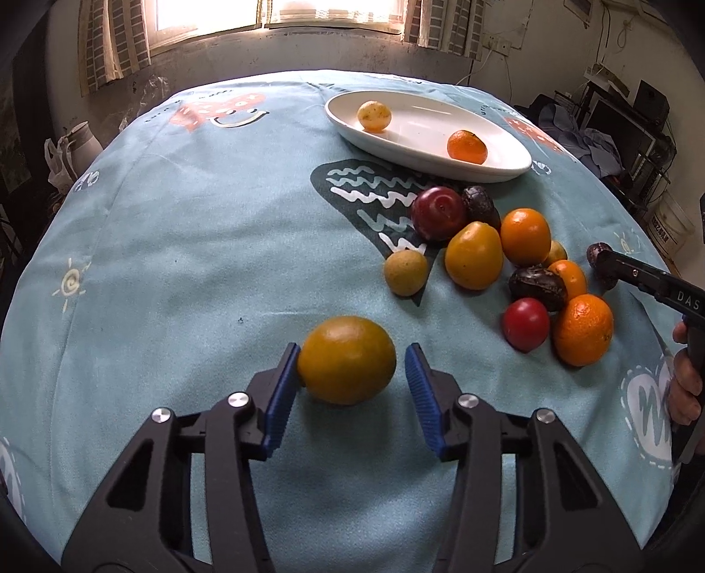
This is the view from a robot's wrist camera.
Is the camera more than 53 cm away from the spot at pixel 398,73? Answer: yes
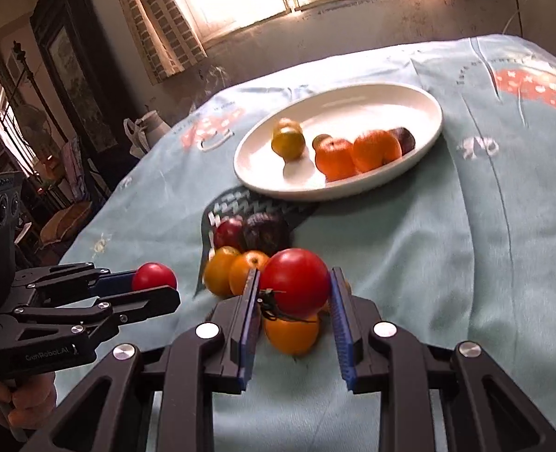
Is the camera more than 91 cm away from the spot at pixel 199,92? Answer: yes
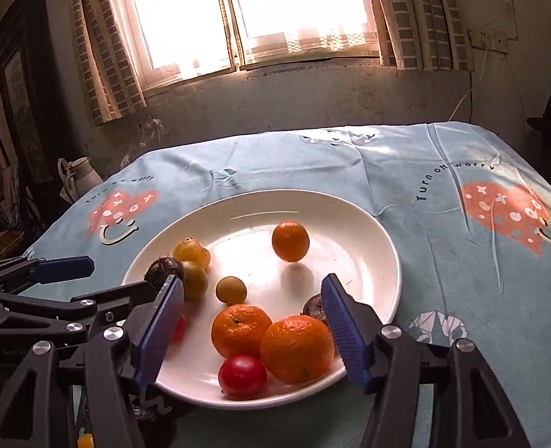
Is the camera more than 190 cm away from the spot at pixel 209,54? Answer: no
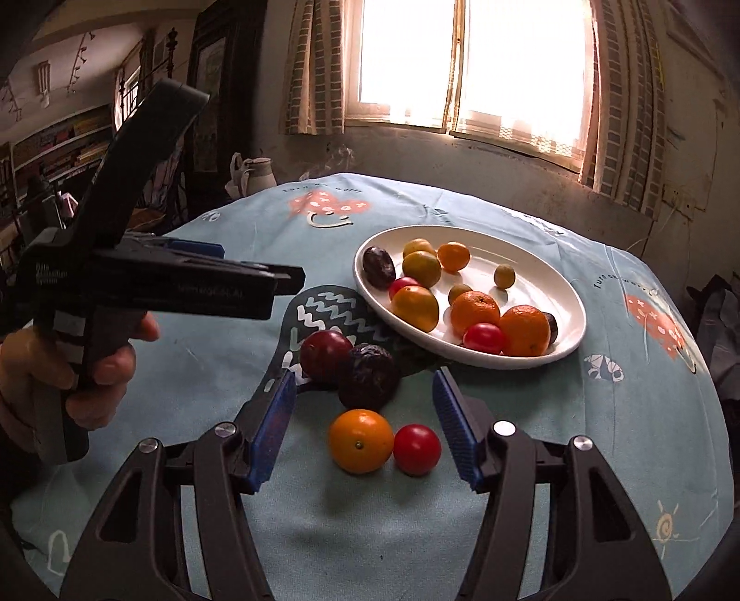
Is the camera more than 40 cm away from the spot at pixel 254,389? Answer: no
